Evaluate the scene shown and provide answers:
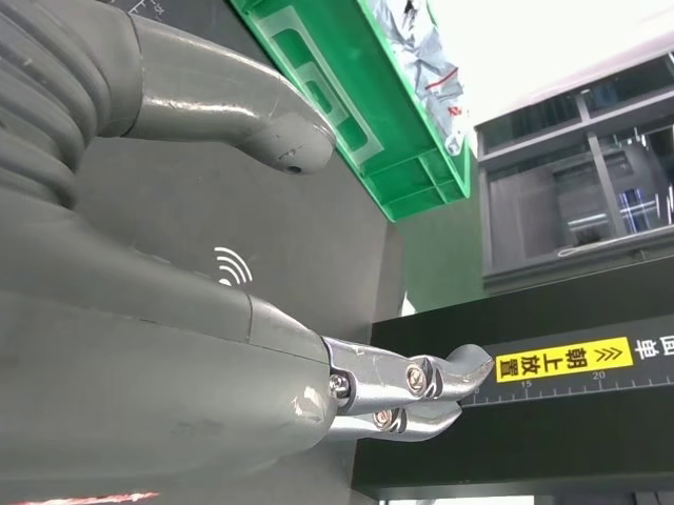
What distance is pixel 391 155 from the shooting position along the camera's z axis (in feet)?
1.451

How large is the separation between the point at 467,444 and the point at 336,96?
1.040 ft

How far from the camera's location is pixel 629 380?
0.241 meters

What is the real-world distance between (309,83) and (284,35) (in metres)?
0.046

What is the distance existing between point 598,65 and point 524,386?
3161 mm

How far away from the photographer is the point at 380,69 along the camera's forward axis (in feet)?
1.311

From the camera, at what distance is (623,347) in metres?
0.253

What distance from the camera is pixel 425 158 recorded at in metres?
0.438

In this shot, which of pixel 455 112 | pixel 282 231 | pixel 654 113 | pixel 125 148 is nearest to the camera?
pixel 125 148

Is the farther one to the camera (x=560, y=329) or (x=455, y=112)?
(x=455, y=112)

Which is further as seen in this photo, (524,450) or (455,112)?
(455,112)

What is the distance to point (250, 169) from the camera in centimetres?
31.1

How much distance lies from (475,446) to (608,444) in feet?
0.247

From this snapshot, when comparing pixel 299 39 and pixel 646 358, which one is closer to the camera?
pixel 646 358

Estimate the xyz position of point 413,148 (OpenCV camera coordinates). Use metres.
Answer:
(0.075, -0.100, 0.435)

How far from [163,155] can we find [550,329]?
0.847ft

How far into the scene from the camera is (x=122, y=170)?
0.231 meters

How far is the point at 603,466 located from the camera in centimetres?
22.3

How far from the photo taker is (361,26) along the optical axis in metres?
0.376

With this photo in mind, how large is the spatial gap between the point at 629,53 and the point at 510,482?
3228 mm

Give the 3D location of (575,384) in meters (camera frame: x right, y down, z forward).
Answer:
(0.143, 0.079, 0.257)

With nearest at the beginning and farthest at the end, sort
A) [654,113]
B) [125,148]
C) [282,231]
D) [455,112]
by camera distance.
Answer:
[125,148] < [282,231] < [455,112] < [654,113]

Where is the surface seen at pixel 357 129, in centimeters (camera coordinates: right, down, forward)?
(2.1, -11.8, 43.7)
